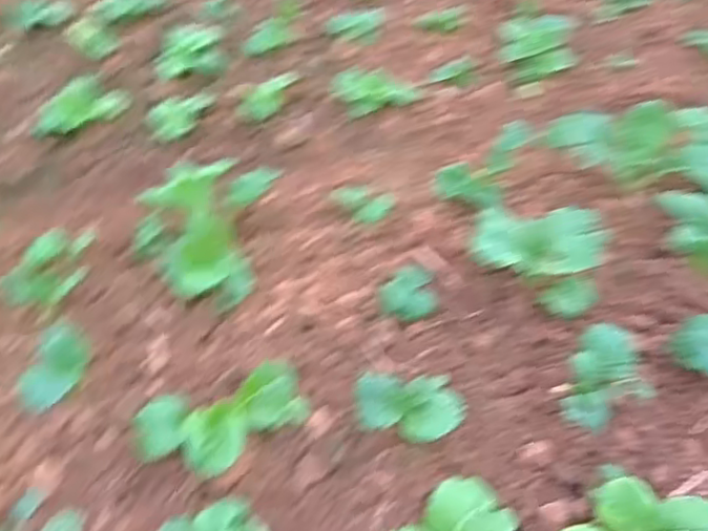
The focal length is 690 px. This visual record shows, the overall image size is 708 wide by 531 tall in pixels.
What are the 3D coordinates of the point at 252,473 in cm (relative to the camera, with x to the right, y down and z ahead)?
(-18.0, 37.0, 122.3)

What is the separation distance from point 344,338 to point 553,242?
1.534ft

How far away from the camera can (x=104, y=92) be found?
195.0 centimetres

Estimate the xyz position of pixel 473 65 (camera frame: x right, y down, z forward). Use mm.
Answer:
(396, -665, 2293)

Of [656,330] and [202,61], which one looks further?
[202,61]

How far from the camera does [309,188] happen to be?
1890 mm

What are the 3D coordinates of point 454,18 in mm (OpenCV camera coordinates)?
(343, -845, 2356)

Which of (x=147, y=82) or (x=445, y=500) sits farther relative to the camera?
(x=147, y=82)

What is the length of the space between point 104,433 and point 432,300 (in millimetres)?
698

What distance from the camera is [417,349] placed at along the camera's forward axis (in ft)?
4.710

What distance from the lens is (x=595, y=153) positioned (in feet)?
5.836

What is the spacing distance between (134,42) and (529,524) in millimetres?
1898

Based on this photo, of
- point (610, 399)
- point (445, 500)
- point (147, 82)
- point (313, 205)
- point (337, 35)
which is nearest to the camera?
point (445, 500)

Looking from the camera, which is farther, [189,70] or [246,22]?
[246,22]

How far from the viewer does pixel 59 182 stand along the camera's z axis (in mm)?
1864

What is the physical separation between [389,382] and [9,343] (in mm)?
770

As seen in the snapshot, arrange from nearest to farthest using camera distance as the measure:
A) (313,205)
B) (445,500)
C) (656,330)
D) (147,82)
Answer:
(445,500), (656,330), (313,205), (147,82)

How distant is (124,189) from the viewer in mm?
1845

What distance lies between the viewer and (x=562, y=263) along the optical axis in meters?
1.399

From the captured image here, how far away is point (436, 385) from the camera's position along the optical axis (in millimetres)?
1282

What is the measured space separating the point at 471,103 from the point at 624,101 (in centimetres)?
45.3

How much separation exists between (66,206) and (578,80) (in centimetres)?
160.8

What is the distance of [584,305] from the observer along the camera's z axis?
1505 millimetres
